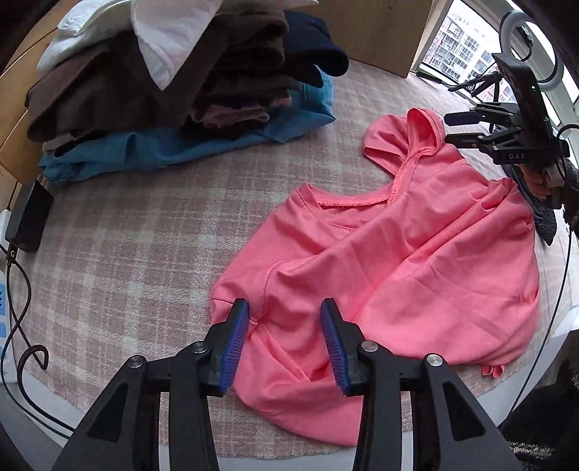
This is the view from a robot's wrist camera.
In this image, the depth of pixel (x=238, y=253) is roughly 5.7 in.
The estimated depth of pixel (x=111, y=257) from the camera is 5.2 in.
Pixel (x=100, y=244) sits 5.2 in from the camera.
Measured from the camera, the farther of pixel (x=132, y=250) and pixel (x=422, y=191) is pixel (x=422, y=191).
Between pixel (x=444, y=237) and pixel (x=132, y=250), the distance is 9.5 in.
